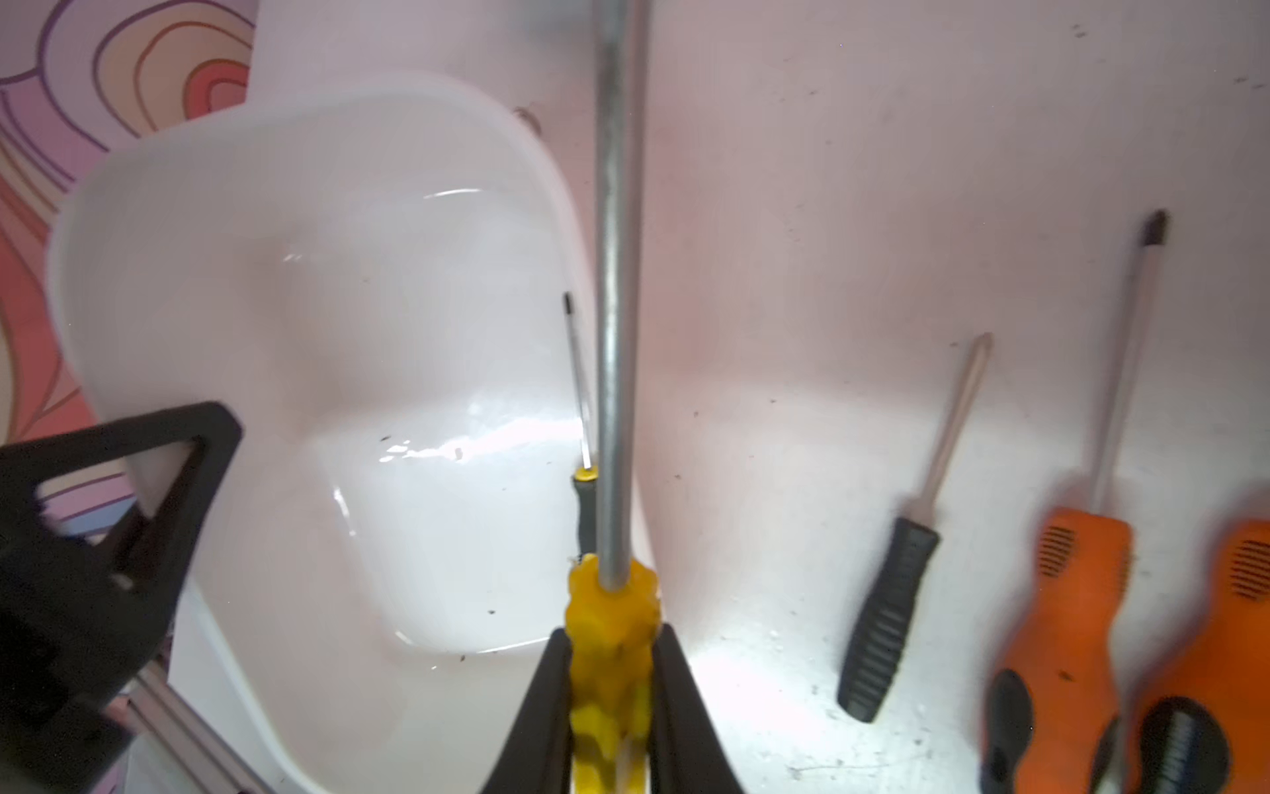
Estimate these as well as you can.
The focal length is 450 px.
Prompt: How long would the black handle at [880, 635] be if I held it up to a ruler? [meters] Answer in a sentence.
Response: It's 0.073 metres long.

